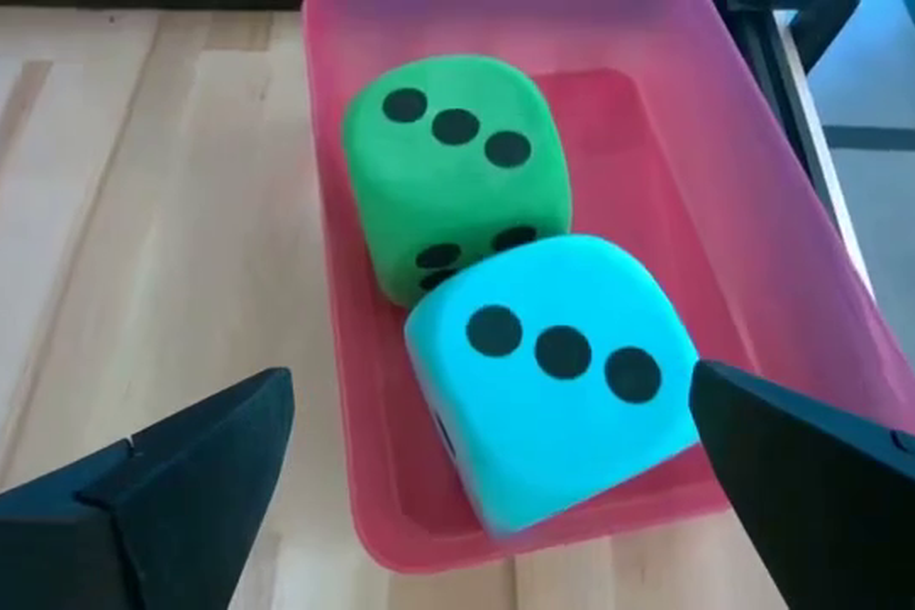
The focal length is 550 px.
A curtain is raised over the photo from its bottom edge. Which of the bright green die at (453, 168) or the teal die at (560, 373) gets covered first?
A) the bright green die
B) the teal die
B) the teal die

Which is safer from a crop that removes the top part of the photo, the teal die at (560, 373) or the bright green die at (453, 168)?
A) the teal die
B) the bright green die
A) the teal die

